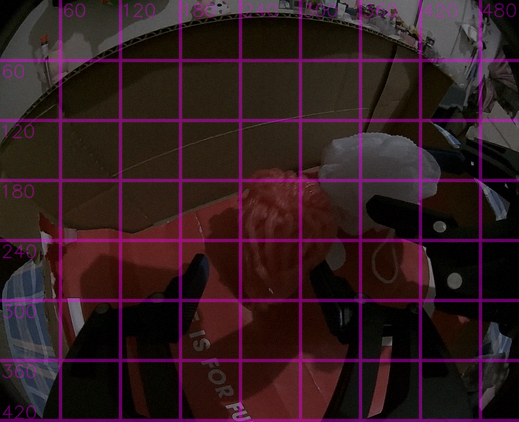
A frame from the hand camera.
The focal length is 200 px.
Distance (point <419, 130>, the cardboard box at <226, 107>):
204 millimeters
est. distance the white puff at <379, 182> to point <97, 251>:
200 millimeters
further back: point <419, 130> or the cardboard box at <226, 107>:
point <419, 130>
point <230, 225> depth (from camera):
159 millimeters
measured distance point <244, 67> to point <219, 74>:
13 millimeters
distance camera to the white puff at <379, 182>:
102 millimeters
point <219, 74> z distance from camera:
80 millimeters
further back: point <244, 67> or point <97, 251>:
point <97, 251>
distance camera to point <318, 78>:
101 millimeters
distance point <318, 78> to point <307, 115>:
30 millimeters
